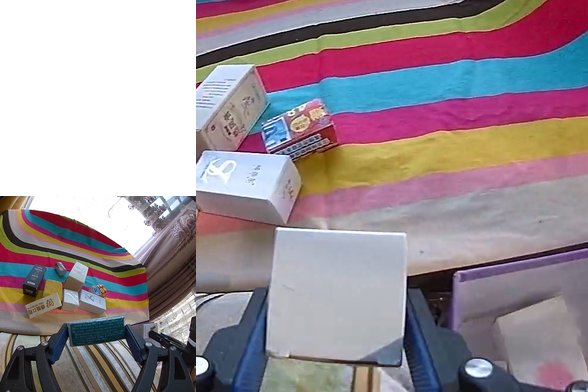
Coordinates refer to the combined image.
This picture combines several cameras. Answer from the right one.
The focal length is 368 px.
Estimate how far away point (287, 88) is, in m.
0.387
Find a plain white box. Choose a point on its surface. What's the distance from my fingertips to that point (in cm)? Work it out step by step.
Where the fingertips would meet: pixel (341, 303), depth ~ 12.9 cm
Plain white box: pixel (338, 289), depth ~ 10.2 cm
Forward = object depth - fingertip depth = 10.2 - 12.9 = -2.7 cm
Right of the fingertips ~ -0.1 cm
Down from the fingertips ~ -1.2 cm
Straight-line distance = sqrt(forward**2 + right**2 + down**2) = sqrt((-2.7)**2 + (-0.1)**2 + (-1.2)**2) = 3.0 cm
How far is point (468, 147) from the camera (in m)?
0.289
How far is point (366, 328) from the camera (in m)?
0.098
